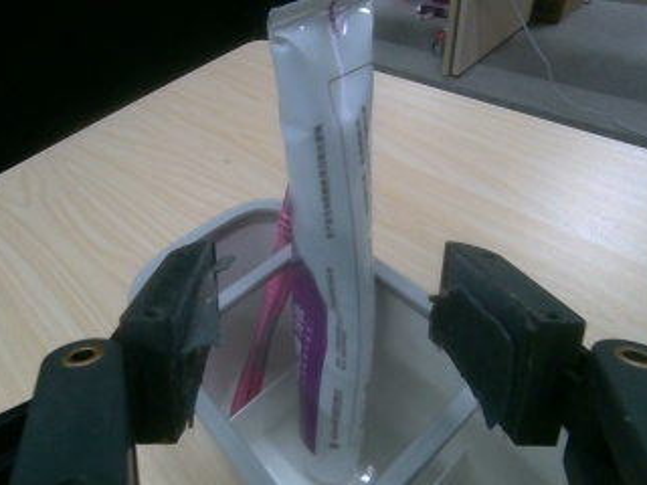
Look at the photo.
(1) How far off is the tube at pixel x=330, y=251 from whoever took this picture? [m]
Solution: Around 0.129 m.
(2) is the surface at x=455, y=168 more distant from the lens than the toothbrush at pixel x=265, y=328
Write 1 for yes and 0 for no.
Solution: 1
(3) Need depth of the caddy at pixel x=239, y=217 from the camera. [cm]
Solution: 17.9 cm from the camera.
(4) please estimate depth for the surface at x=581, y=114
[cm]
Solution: About 151.2 cm.
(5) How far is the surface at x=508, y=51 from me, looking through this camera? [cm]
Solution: Its depth is about 183.1 cm.
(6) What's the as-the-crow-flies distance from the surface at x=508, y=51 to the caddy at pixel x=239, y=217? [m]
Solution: Somewhere around 1.979 m.
